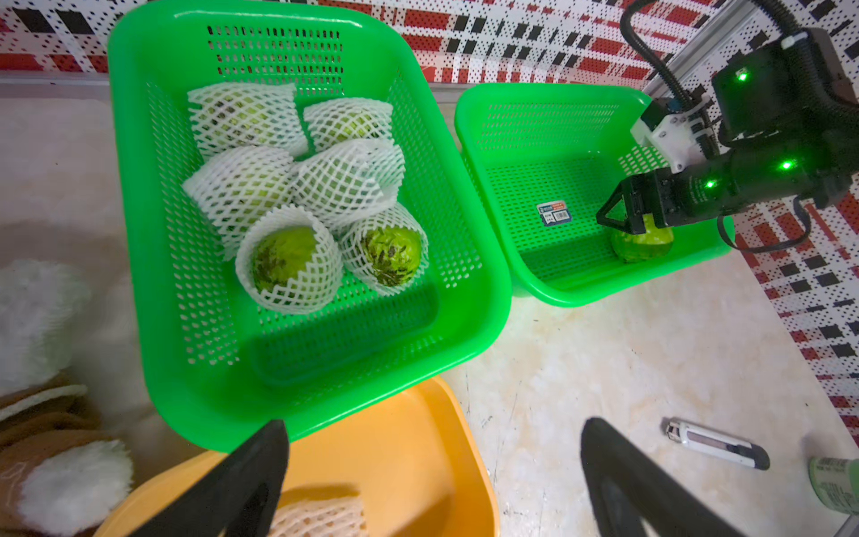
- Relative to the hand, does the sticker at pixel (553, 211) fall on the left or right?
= right
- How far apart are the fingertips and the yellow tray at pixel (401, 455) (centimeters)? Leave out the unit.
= 22.4
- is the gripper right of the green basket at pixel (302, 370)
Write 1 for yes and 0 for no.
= 1
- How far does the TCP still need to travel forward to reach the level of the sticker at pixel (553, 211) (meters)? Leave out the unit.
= 0.372
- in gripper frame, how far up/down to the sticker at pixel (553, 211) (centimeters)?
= 4.8 down
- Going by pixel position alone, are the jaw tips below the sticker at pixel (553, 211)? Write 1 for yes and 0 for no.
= 1
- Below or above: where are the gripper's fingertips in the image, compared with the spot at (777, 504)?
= above
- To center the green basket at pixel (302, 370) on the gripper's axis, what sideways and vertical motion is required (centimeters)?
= 12.4 to the left, 12.3 down
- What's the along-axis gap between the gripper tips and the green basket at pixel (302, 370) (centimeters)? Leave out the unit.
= 15.0
